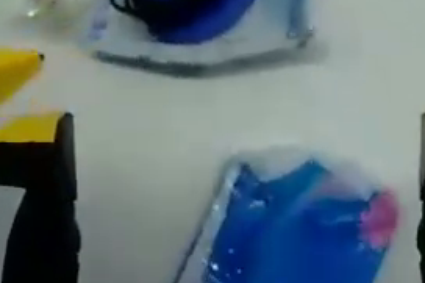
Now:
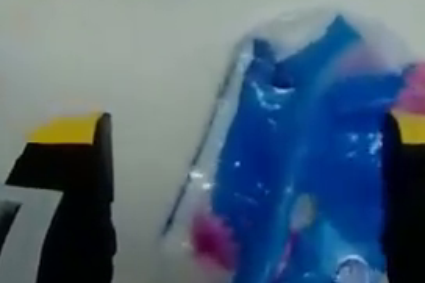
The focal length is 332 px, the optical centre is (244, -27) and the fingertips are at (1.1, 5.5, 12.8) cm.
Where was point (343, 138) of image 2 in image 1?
[318, 244]
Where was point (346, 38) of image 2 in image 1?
[321, 173]
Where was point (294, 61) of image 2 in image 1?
[276, 183]
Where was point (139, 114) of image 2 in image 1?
[135, 218]
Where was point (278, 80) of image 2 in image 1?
[261, 196]
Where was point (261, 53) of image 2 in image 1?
[247, 172]
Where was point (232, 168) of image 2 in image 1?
[219, 263]
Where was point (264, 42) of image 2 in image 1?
[249, 166]
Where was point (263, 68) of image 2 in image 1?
[248, 184]
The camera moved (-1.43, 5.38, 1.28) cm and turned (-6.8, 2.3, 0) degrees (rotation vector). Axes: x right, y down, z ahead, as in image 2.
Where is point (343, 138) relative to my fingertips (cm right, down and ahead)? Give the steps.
Same point in image 1: (318, 244)
Lens distortion: too large to triangulate
Estimated depth: about 12.8 cm
Right of the camera: about 4.3 cm
Down from the camera: about 7.3 cm
From the fingertips = (right, down, depth) - fingertips = (4.3, 7.3, 12.8) - (1.1, 5.5, 12.8) = (3.2, 1.8, 0.0) cm
Would closing now pinch that exact spot? maybe
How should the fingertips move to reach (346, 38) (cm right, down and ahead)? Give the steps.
Same point in image 1: (321, 173)
Lens distortion: too large to triangulate
Estimated depth: about 13.6 cm
Right of the camera: about 4.4 cm
Down from the camera: about 2.8 cm
From the fingertips = (right, down, depth) - fingertips = (4.4, 2.8, 13.6) - (1.1, 5.5, 12.8) = (3.3, -2.7, 0.8) cm
Would closing now pinch that exact spot? no
